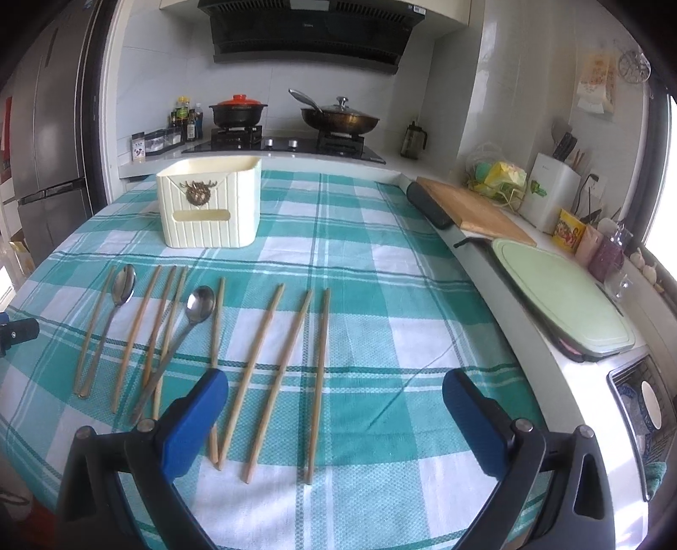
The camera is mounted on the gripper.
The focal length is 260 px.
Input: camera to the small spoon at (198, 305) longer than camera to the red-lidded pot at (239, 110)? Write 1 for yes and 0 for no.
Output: 0
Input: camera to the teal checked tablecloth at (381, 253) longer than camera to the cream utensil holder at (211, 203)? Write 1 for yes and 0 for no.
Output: 1
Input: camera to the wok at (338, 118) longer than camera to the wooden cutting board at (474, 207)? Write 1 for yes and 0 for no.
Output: 1
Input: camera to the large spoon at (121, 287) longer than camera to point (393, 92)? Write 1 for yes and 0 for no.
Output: 0
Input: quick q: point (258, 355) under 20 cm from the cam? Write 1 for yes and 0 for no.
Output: 0
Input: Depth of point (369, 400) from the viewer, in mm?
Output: 226 mm or so.
